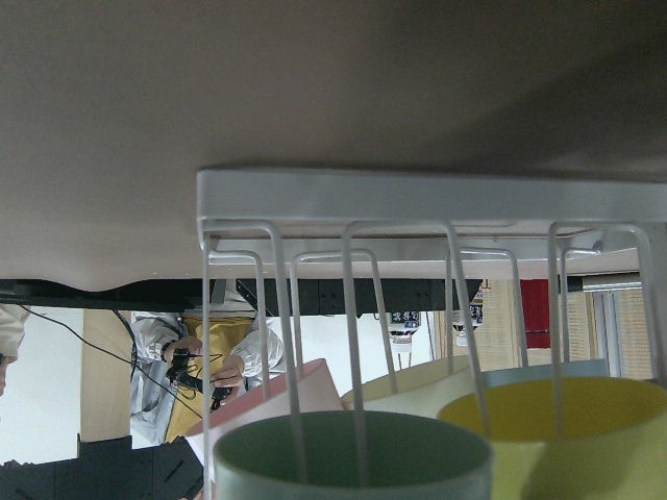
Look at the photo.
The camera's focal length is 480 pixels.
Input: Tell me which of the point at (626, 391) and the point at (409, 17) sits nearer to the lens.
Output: point at (409, 17)
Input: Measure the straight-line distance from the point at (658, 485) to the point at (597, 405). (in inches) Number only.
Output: 2.0
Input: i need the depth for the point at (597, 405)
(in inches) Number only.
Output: 7.0
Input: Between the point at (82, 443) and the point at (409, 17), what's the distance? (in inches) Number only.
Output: 46.5
